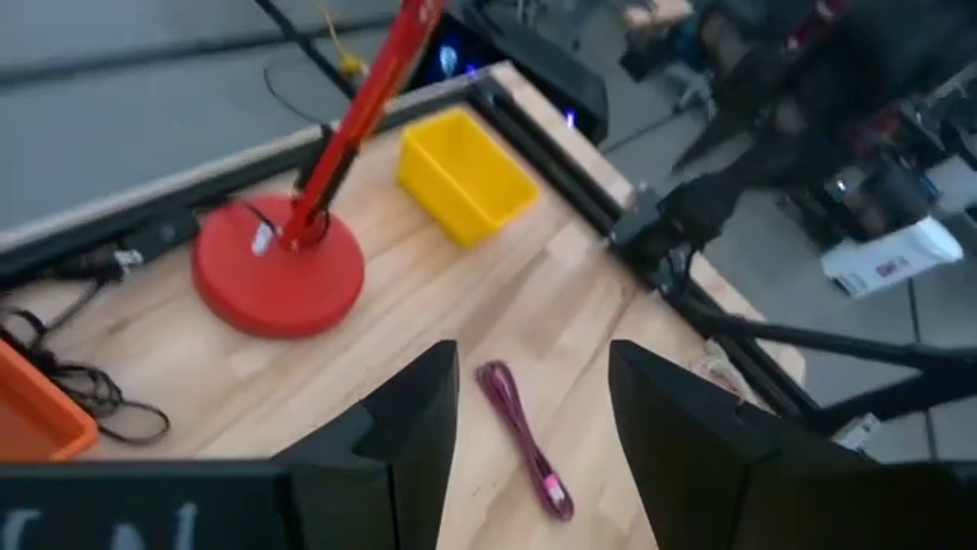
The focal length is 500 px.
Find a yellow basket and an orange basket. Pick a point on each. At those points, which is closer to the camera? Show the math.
Yellow basket: pixel (490, 193), depth ≈ 63.9 cm
Orange basket: pixel (49, 430), depth ≈ 30.6 cm
Compare the depths: 30.6 < 63.9
Answer: orange basket
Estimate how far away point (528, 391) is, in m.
0.537
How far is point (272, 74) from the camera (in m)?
1.777
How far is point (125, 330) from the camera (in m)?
0.375
